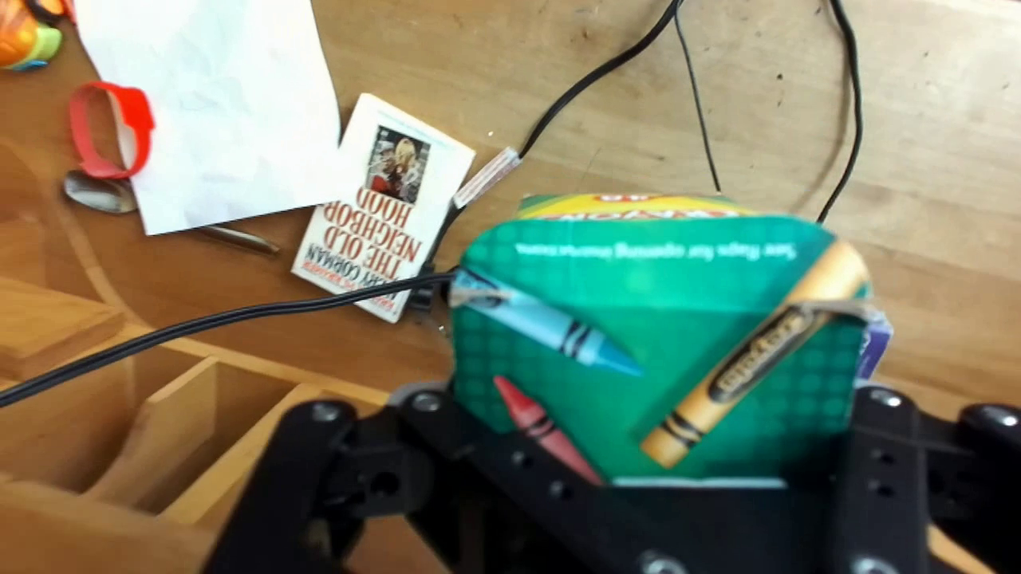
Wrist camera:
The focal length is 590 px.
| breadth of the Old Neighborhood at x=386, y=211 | 9.1 cm |
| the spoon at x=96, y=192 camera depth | 54.7 cm |
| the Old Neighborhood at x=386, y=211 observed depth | 51.4 cm |
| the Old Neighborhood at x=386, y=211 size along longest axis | 16.9 cm |
